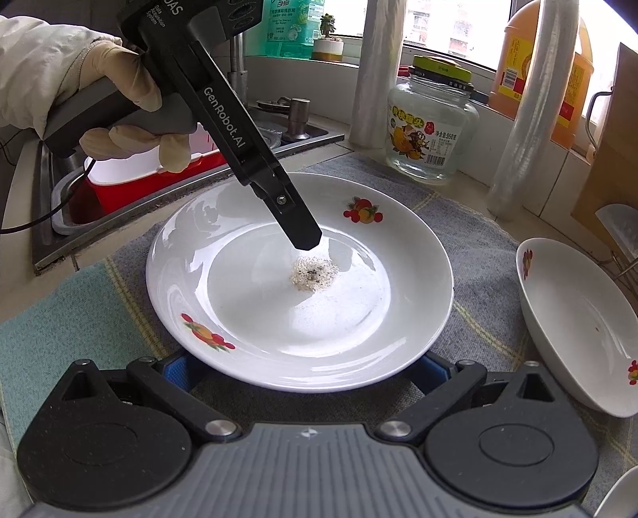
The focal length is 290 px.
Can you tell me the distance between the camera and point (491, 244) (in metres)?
0.239

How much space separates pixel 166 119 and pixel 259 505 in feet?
0.650

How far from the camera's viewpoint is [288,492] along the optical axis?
4.0 centimetres

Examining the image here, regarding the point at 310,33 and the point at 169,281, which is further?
the point at 310,33

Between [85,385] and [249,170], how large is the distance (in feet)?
0.358

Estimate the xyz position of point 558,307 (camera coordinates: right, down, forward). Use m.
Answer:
(0.216, 0.030, 0.186)

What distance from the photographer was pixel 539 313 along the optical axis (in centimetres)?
18.3

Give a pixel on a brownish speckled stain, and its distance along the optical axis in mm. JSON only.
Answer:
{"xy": [314, 272], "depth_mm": 176}

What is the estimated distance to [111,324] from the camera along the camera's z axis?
5.98 inches

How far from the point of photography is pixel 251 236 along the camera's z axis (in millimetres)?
193

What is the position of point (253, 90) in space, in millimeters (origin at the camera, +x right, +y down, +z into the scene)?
(-124, -414, 577)

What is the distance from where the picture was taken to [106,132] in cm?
14.7

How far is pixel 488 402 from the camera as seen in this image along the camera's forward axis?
0.076m

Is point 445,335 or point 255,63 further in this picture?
point 255,63

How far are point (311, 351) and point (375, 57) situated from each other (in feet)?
1.206

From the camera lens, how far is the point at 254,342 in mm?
138

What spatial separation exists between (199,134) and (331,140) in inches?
8.12
